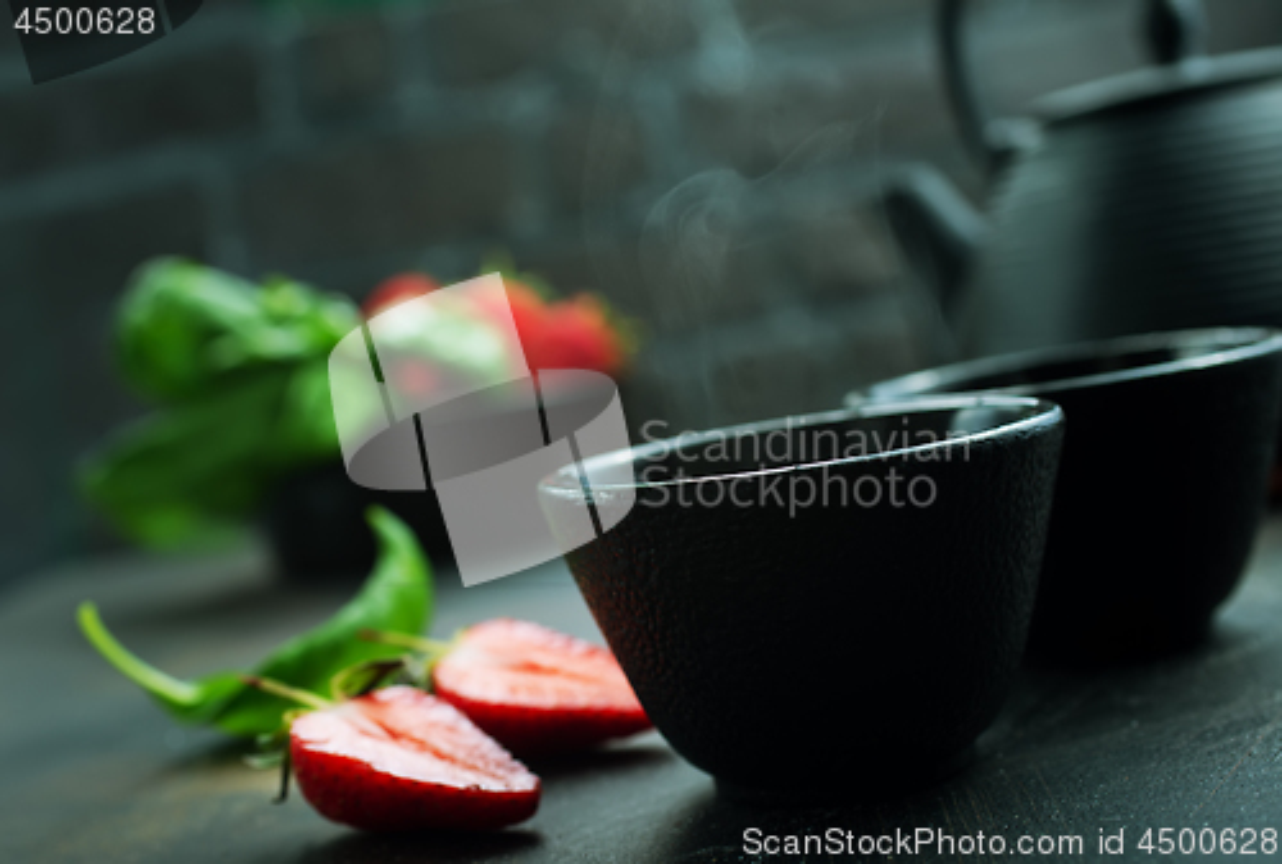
(1) Can you tell me which is farther away, the teapot spout or the black ceramic cup near [821, 588]?
1: the black ceramic cup 2: the teapot spout
Solution: 2
(2) Planning a pinch grasp: is the teapot spout narrower than the 0.04 m finger gap?
1: No 2: Yes
Solution: 2
(3) Measure the straight-line distance from the teapot spout near [934, 229] to the green leaf near [301, 652].
1: 0.149 m 2: 0.440 m 3: 0.256 m 4: 0.756 m
Solution: 3
(4) Compare the halved strawberry near [406, 765] with the green leaf near [301, 652]: which one is closer to the camera?
1: the halved strawberry 2: the green leaf
Solution: 1
